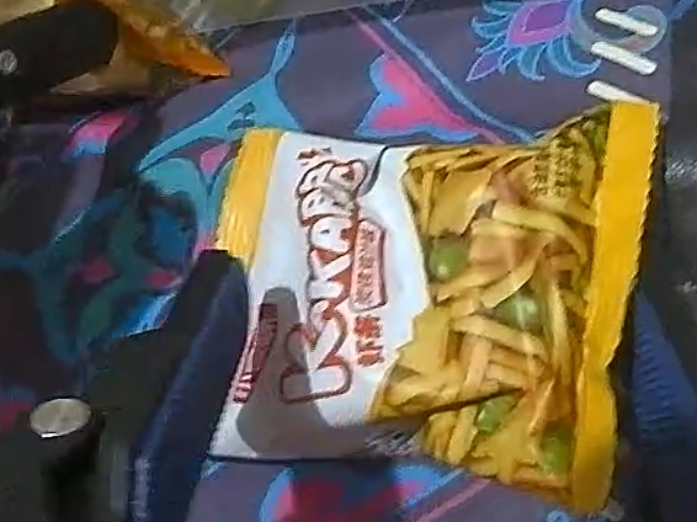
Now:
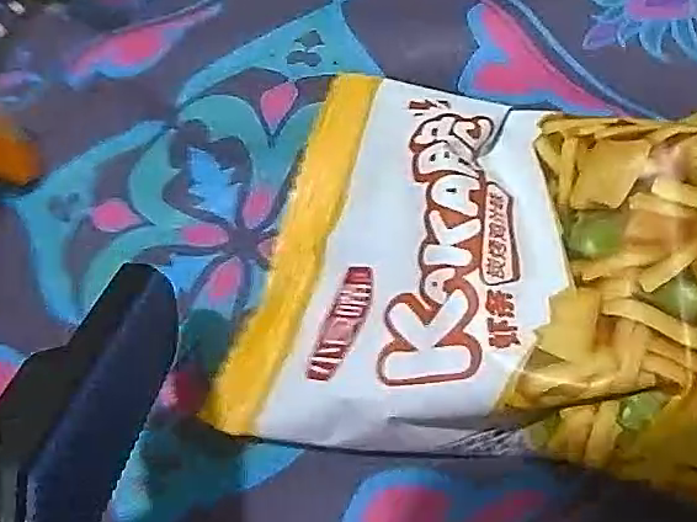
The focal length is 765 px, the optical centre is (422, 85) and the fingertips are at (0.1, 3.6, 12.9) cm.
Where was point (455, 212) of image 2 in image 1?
[327, 251]
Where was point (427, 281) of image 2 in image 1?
[312, 312]
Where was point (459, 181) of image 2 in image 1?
[332, 223]
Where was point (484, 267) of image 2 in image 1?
[353, 296]
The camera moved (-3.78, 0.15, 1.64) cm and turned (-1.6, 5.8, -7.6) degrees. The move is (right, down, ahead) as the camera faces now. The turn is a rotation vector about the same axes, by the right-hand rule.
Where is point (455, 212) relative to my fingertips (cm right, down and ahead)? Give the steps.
In image 1: (327, 251)
Lens distortion: small
Without the rotation = (327, 251) rotated by (1.6, -5.8, 7.6) degrees = (228, 212)
Disparity in x = 228 - 455 = -227 px
Pixels from centre = 228 - 422 = -194 px
Depth = (focal length · move right - pixels from centre · move ahead) / disparity = (765 · (-3.78) - (-194) · 1.64) / (-227) = (-2891.7 - (-318.16)) / (-227) = -2573.54 / (-227) = 11.3 cm
Right of the camera = (x - centre x) · depth / focal length = (455 - 422) · 11.3 / 765 = 0.5 cm
Down from the camera = (y - centre y) · depth / focal length = (212 - 85) · 11.3 / 765 = 1.9 cm
From the fingertips = (right, down, depth) - fingertips = (0.5, 1.9, 11.3) - (0.1, 3.6, 12.9) = (0.4, -1.7, -1.6) cm
Between the fingers? no
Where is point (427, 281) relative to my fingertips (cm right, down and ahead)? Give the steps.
In image 1: (312, 312)
Lens distortion: small
Without the rotation = (312, 312) rotated by (1.6, -5.8, 7.6) degrees = (205, 272)
Disparity in x = 205 - 427 = -222 px
Pixels from centre = 205 - 422 = -217 px
Depth = (focal length · move right - pixels from centre · move ahead) / disparity = (765 · (-3.78) - (-217) · 1.64) / (-222) = (-2891.7 - (-355.88)) / (-222) = -2535.82 / (-222) = 11.4 cm
Right of the camera = (x - centre x) · depth / focal length = (427 - 422) · 11.4 / 765 = 0.1 cm
Down from the camera = (y - centre y) · depth / focal length = (281 - 85) · 11.4 / 765 = 2.9 cm
From the fingertips = (right, down, depth) - fingertips = (0.1, 2.9, 11.4) - (0.1, 3.6, 12.9) = (0.0, -0.7, -1.5) cm
Between the fingers? maybe
